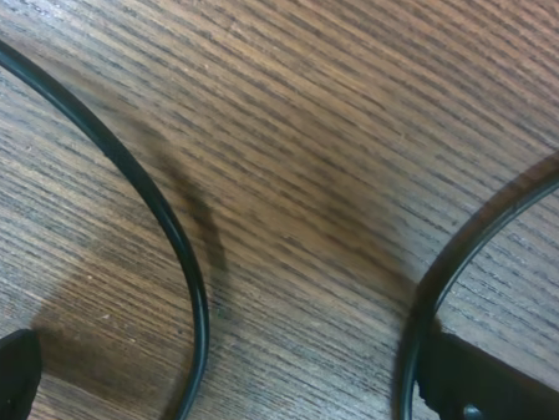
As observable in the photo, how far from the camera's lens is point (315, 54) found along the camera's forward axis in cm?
8.0

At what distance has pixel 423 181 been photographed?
0.294ft

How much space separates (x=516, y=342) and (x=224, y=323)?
70 mm

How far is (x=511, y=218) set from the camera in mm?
93

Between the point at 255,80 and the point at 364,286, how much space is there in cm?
5.2

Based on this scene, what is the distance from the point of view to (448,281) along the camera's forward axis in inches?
3.77

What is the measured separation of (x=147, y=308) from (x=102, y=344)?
15 millimetres

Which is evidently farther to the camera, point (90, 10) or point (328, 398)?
point (328, 398)

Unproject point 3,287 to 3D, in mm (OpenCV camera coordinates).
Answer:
(-64, 18, 86)

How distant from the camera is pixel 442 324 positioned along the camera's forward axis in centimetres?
10.0

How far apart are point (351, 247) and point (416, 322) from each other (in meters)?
0.025

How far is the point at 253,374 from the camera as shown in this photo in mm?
99

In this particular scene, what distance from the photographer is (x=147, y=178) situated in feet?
0.271

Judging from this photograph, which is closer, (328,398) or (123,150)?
(123,150)

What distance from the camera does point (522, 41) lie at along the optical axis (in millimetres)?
84

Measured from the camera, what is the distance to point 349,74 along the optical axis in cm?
8.2

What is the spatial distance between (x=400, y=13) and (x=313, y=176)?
36 mm

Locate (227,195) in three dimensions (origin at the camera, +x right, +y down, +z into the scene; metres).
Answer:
(-0.011, -0.003, 0.086)

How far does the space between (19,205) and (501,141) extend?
0.340 feet

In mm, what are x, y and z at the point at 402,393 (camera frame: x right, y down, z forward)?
(30, 45, 103)
